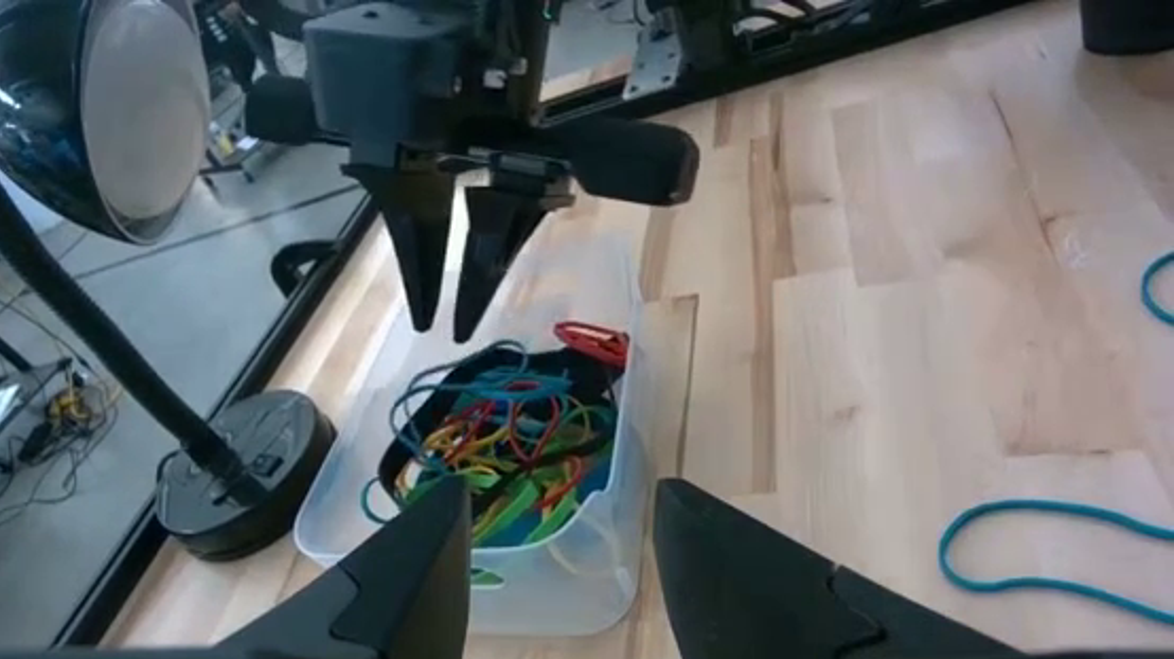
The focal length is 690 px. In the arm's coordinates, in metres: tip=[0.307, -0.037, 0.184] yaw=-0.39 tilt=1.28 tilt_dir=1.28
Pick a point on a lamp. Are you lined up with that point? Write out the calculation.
Lamp: pixel (96, 107)
Going straight down, the gripper lands: below the picture
Gap right in the picture ≈ -0.158 m
Gap up in the picture ≈ 0.206 m
Picture right, in the arm's axes = (cos(yaw), sin(yaw)) = (cos(-0.39), sin(-0.39)) = (0.925, -0.380)
Picture up, in the arm's axes = (-sin(yaw), cos(yaw)) = (0.380, 0.925)
Move = gap right * picture right + gap up * picture up = -0.158 * (0.925, -0.380) + 0.206 * (0.380, 0.925) = (-0.068, 0.251) m
Goal = tip + move = (0.307, -0.037) + (-0.068, 0.251) = (0.239, 0.214) m
Distance to move = sqrt((-0.068)^2 + 0.251^2) = 0.260 m
Lined up (within 0.02 m)? 0.260 >= 0.02, so no
